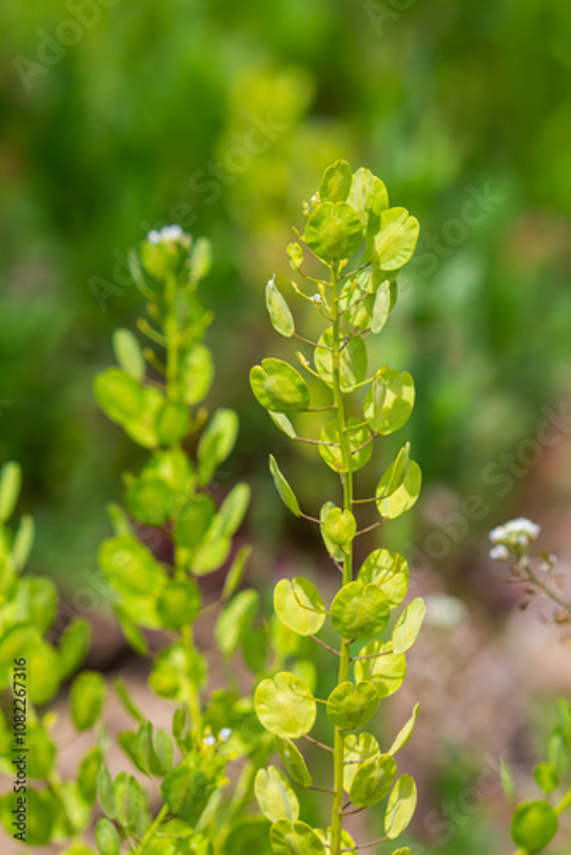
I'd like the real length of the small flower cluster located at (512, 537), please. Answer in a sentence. The overall length of the small flower cluster located at (512, 537) works out to 1.4 cm.
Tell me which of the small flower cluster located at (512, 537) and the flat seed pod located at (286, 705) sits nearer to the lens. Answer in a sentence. Between the small flower cluster located at (512, 537) and the flat seed pod located at (286, 705), the one more in the foreground is the flat seed pod.
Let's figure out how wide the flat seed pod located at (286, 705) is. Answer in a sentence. To grasp the flat seed pod located at (286, 705), the gripper must open about 1.1 cm.
